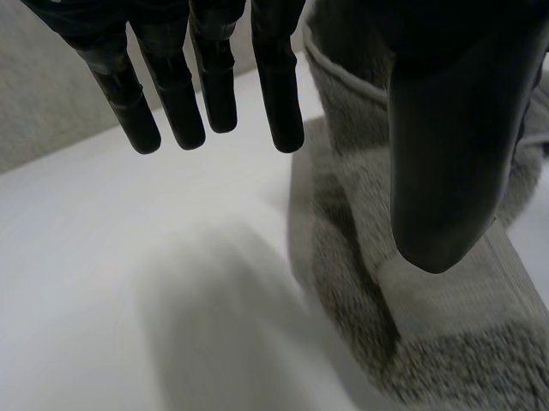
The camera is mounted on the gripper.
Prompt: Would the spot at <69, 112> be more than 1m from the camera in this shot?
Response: No

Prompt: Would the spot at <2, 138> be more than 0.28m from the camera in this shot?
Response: Yes

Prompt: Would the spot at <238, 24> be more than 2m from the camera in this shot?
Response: No

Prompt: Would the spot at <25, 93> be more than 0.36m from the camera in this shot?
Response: Yes

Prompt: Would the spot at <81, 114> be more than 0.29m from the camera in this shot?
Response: Yes

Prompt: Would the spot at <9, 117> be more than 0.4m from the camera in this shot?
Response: Yes

